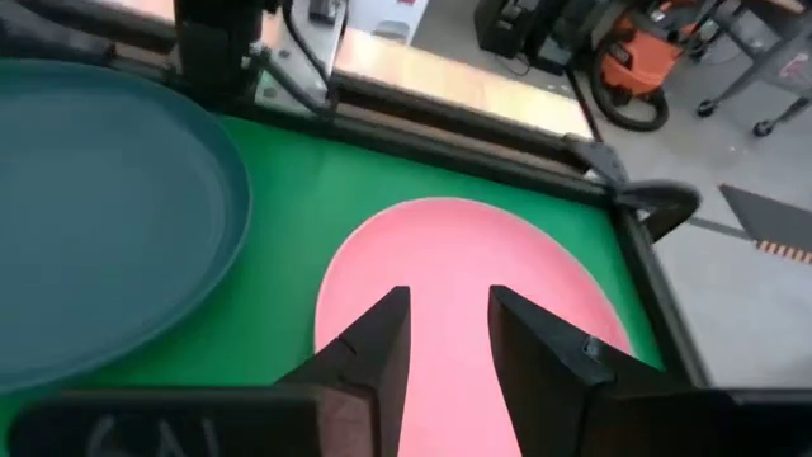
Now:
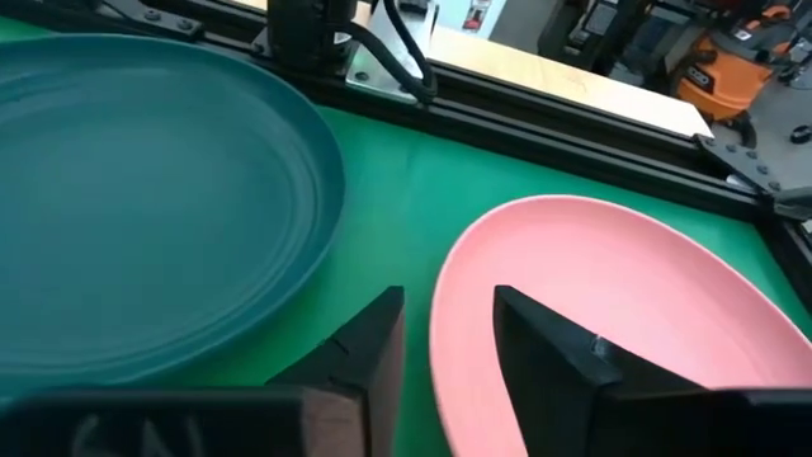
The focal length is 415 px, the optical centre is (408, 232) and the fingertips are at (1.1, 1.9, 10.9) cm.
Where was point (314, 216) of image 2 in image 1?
[224, 225]
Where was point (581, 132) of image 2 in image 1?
[471, 133]
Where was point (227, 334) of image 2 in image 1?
[148, 334]
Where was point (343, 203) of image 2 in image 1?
[248, 216]
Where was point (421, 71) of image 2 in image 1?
[326, 86]
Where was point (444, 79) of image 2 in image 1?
[350, 89]
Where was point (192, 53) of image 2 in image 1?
[104, 78]
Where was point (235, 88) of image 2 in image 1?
[148, 110]
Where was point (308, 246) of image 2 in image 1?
[221, 253]
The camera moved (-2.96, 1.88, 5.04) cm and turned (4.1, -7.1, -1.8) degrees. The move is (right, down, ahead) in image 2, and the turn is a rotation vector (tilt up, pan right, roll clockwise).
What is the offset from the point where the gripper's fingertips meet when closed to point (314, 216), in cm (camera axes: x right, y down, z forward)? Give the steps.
Match in image 1: (224, 225)
Lens distortion: small
Without the rotation = (224, 225) rotated by (-4.1, 7.1, 1.8) degrees = (282, 250)
Shift in y = 250 - 216 = 34 px
Pixels from centre = 250 - 232 = 18 px
Depth = (focal length · move down - pixels from centre · move ahead) / shift = (415 · 1.88 - 18 · 5.04) / 34 = (780.2 - 90.72) / 34 = 689.48 / 34 = 20.3 cm
Right of the camera = (x - centre x) · depth / focal length = (314 - 408) · 20.3 / 415 = -4.6 cm
Down from the camera = (y - centre y) · depth / focal length = (216 - 232) · 20.3 / 415 = -0.8 cm
Offset = (right, down, depth) - fingertips = (-4.6, -0.8, 20.3) - (1.1, 1.9, 10.9) = (-5.7, -2.7, 9.4) cm
Between the fingers? no
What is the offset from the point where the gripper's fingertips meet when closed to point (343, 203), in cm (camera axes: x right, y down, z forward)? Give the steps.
Match in image 1: (248, 216)
Lens distortion: small
Without the rotation = (248, 216) rotated by (-4.1, 7.1, 1.8) degrees = (305, 242)
Shift in y = 242 - 203 = 39 px
Pixels from centre = 242 - 232 = 10 px
Depth = (focal length · move down - pixels from centre · move ahead) / shift = (415 · 1.88 - 10 · 5.04) / 39 = (780.2 - 50.4) / 39 = 729.8 / 39 = 18.7 cm
Right of the camera = (x - centre x) · depth / focal length = (343 - 408) · 18.7 / 415 = -2.9 cm
Down from the camera = (y - centre y) · depth / focal length = (203 - 232) · 18.7 / 415 = -1.3 cm
Offset = (right, down, depth) - fingertips = (-2.9, -1.3, 18.7) - (1.1, 1.9, 10.9) = (-4.0, -3.2, 7.8) cm
Between the fingers? no
